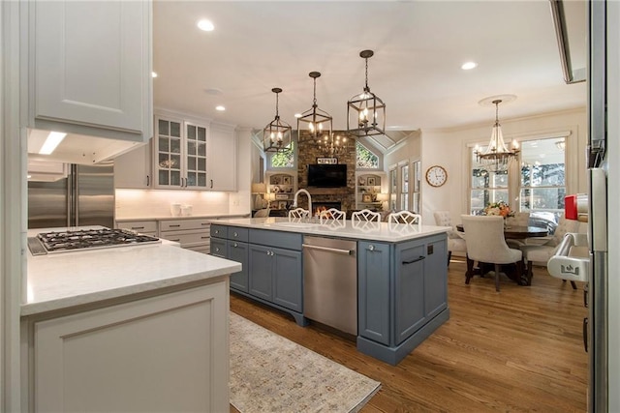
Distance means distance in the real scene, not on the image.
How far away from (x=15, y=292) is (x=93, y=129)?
1.76 ft

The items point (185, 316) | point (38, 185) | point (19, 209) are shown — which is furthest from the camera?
point (38, 185)

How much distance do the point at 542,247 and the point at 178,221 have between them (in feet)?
17.4

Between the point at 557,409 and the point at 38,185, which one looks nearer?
the point at 557,409

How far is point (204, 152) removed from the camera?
5395mm

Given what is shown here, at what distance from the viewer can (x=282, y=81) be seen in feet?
12.2

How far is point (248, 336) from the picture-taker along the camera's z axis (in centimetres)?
249

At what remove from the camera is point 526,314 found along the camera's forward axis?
2.95 metres

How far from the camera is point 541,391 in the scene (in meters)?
1.79

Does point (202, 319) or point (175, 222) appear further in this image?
point (175, 222)

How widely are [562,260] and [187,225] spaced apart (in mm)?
4923

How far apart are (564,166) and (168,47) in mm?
6040

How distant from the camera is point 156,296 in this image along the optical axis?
988 mm

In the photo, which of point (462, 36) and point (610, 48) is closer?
point (610, 48)

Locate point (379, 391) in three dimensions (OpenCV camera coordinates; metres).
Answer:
(0.41, 1.10, 1.79)

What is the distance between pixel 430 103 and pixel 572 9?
8.07 feet

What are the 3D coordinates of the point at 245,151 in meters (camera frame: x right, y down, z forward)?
(-1.29, -1.10, 6.00)

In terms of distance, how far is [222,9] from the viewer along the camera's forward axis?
7.60 ft

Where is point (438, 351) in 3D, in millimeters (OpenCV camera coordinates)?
(964, 1092, 2256)

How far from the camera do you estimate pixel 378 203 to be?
11.4 m

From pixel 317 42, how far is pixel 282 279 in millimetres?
2241

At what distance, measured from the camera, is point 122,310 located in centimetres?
92

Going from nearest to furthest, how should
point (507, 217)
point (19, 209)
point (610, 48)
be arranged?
point (610, 48), point (19, 209), point (507, 217)
